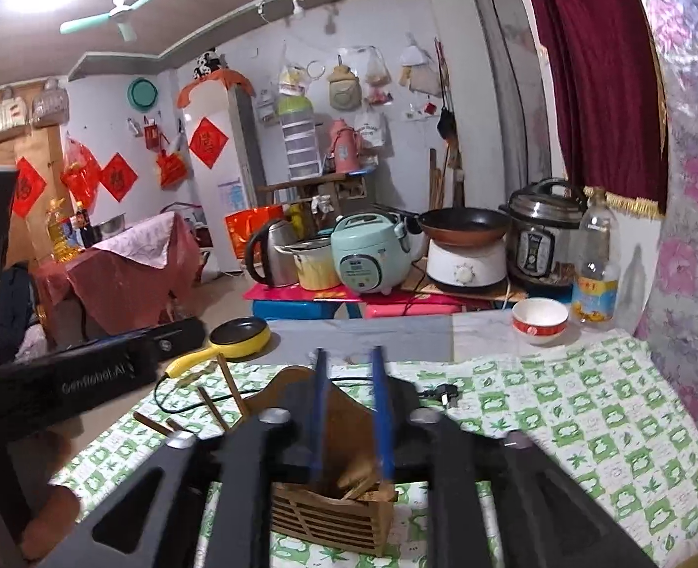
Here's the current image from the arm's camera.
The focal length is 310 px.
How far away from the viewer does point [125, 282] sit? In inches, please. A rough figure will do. 51 inches
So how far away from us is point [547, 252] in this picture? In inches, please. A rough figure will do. 25 inches
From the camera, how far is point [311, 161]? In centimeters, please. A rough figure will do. 199 centimeters
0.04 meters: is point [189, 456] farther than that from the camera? Yes
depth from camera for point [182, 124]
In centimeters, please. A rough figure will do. 235 centimeters
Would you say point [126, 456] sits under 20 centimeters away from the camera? No
